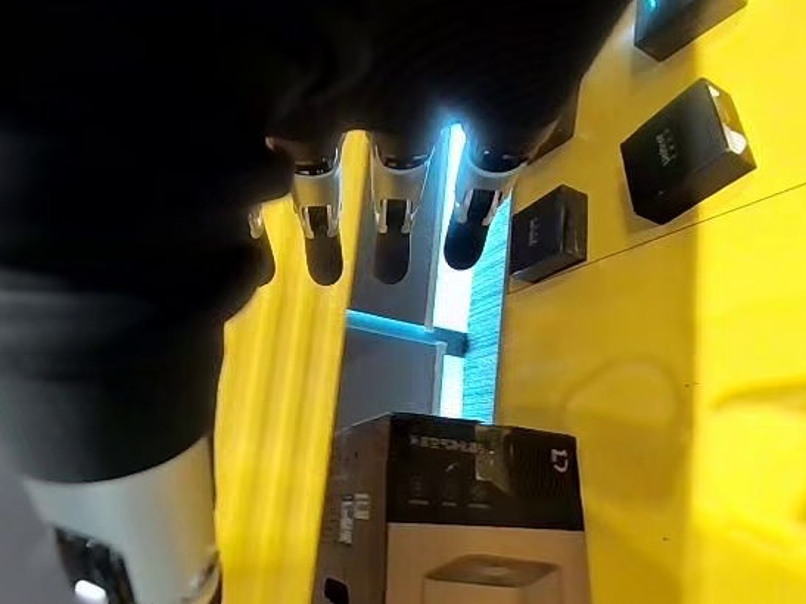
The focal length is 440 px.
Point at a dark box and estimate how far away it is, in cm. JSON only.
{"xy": [690, 151], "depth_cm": 45.0}
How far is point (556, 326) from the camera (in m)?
0.623
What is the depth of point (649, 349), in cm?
49.5
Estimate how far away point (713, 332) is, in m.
0.436
